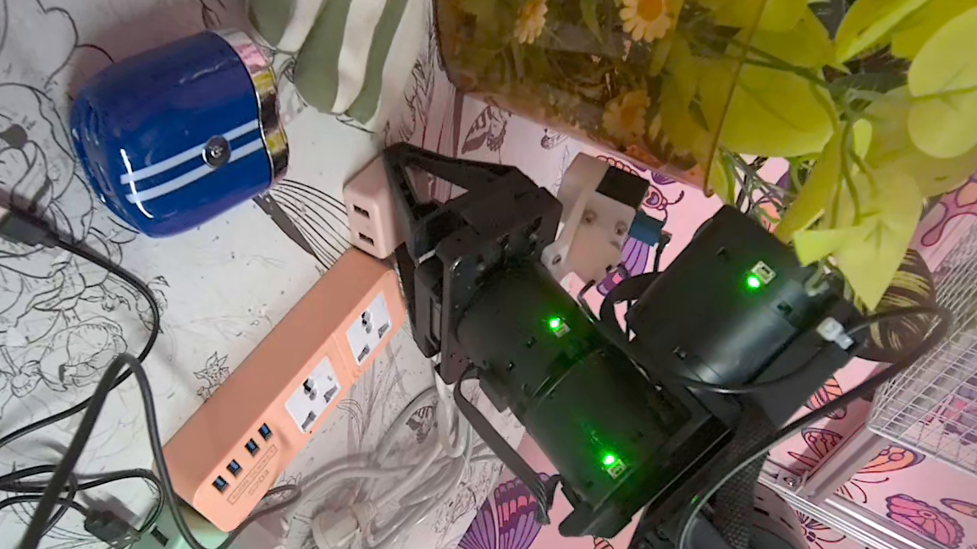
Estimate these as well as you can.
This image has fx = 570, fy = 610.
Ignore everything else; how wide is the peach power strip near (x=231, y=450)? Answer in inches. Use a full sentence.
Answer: The estimated width of the peach power strip near (x=231, y=450) is 2.0in.
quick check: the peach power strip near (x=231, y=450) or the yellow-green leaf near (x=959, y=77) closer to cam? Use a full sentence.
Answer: Of the peach power strip near (x=231, y=450) and the yellow-green leaf near (x=959, y=77), the shallower in depth is the yellow-green leaf.
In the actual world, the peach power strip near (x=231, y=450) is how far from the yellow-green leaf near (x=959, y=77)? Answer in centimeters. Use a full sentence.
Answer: distance from the peach power strip near (x=231, y=450) to the yellow-green leaf near (x=959, y=77) is roughly 32.0cm
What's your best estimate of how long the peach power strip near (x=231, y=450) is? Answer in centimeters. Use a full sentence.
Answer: Based on the photo, the length of the peach power strip near (x=231, y=450) is estimated at 15.3cm.
